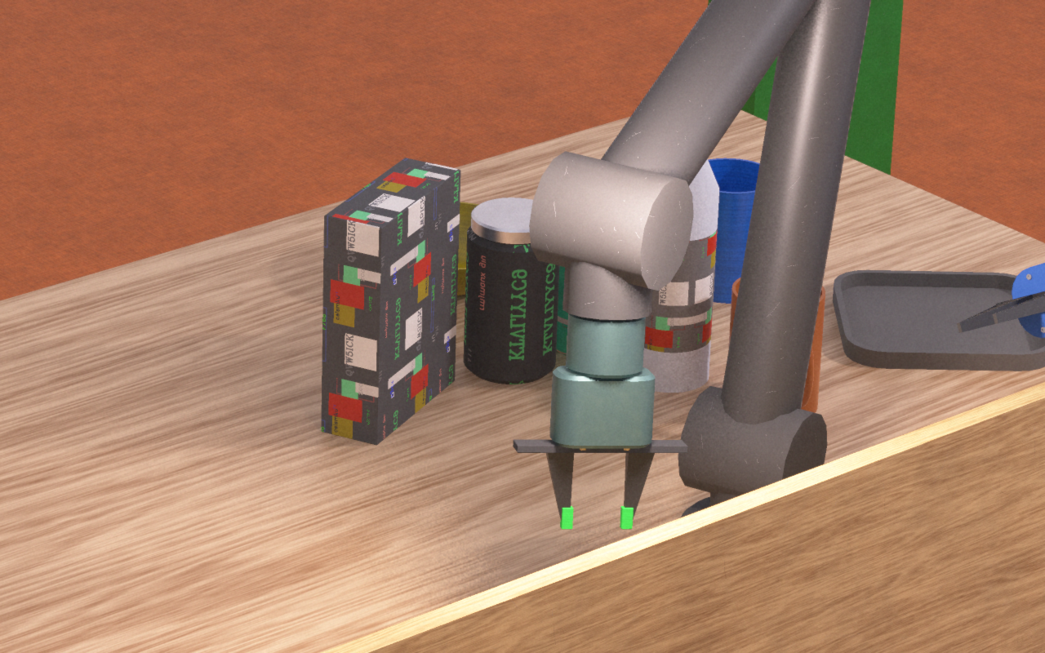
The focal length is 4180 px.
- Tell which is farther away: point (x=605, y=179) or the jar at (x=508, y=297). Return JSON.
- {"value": "jar at (x=508, y=297)"}
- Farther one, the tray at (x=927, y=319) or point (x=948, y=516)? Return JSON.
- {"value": "tray at (x=927, y=319)"}
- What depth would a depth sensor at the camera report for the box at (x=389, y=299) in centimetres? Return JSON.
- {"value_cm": 364}
